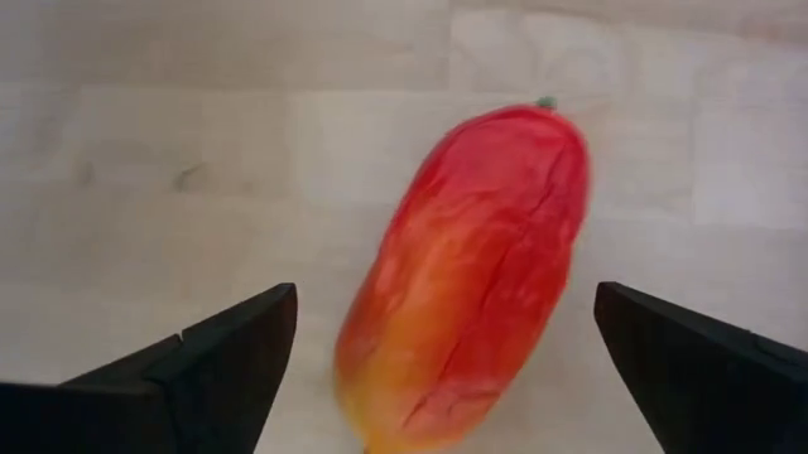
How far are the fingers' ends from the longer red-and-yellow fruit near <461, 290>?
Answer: About 0.2 in.
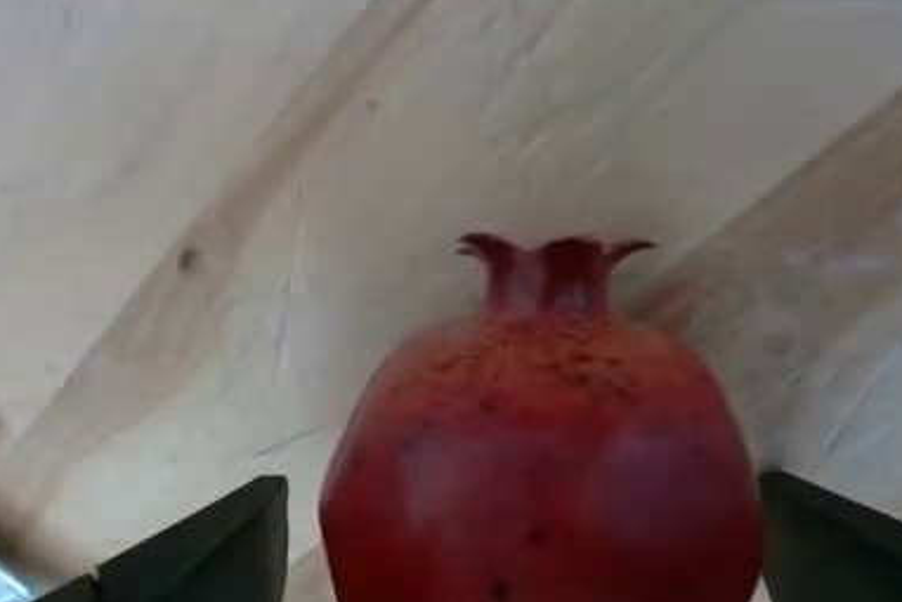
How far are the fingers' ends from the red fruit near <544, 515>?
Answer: About 1.4 in.
